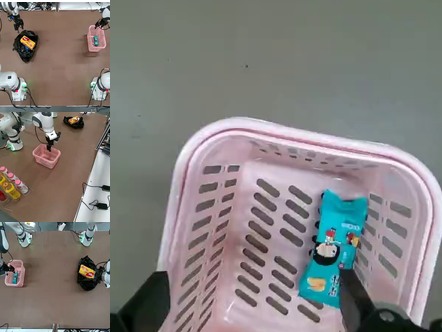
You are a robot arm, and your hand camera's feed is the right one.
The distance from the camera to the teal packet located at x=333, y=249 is 0.323 meters.
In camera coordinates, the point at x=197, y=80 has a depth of 0.368 meters.
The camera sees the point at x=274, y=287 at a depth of 0.364 meters.
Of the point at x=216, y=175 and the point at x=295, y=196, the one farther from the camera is the point at x=295, y=196.
